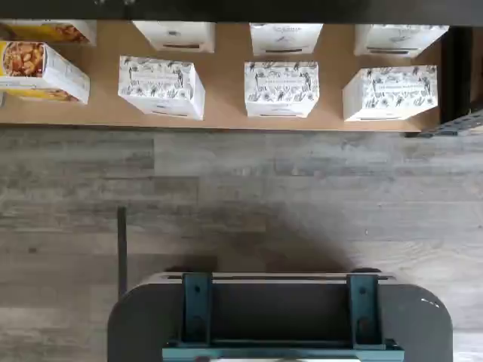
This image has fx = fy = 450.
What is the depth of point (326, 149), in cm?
98.8
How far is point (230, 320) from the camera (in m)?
0.692
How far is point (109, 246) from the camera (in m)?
1.007
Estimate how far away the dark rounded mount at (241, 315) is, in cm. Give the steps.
Real span ≈ 50.4 cm
Opposite edges: (109, 315), (449, 315)
Apparent span = 449 - 109 = 340 px
Distance = focal length · real span / apparent span = 450 · 50.4 / 340 = 66.7 cm
